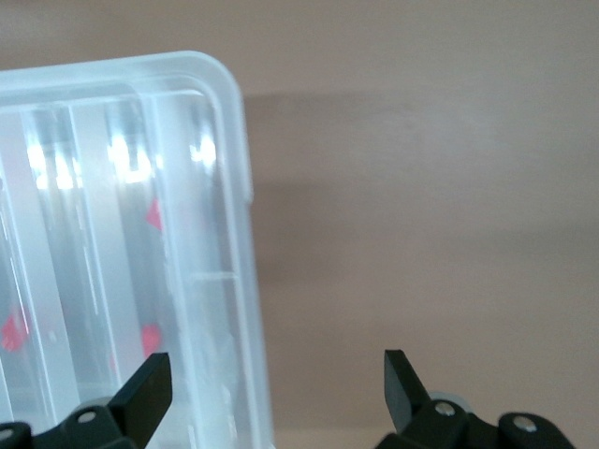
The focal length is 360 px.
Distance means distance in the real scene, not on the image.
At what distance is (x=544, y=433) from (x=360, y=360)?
1.209ft

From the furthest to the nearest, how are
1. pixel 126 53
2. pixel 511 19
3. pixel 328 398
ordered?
pixel 328 398, pixel 126 53, pixel 511 19

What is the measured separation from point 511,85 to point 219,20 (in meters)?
0.326

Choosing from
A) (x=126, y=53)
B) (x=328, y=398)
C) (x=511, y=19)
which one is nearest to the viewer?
(x=511, y=19)

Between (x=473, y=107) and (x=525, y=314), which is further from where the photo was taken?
(x=525, y=314)

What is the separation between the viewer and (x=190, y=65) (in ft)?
0.758

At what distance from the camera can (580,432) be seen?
0.440m

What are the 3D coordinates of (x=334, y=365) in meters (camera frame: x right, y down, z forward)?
(0.040, 0.172, 0.445)

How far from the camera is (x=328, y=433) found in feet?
1.508

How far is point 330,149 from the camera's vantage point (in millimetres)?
409

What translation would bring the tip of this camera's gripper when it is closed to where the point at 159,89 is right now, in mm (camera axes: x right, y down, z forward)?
(-95, -162, 105)

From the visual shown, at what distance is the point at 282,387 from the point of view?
453 millimetres

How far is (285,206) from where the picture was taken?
42.0 cm

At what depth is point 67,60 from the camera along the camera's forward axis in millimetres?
411

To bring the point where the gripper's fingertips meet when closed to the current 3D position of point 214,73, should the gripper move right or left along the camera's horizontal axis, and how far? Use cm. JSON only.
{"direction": "left", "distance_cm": 4.5}

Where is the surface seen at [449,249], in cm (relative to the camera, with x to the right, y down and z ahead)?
(17.1, 2.7, 41.7)

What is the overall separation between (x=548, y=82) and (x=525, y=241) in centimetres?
17.4

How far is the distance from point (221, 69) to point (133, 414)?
0.198m

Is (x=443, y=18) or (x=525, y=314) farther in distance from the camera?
(x=525, y=314)

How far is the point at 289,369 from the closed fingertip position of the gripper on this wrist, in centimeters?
30.9

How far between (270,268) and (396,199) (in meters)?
0.168

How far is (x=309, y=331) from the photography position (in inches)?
17.34

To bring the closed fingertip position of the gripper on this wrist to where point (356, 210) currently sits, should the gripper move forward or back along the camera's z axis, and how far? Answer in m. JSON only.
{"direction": "forward", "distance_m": 0.253}

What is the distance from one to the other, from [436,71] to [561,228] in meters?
0.226

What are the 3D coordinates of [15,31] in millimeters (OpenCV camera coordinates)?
(-326, -222, 410)

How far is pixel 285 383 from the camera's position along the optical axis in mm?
452
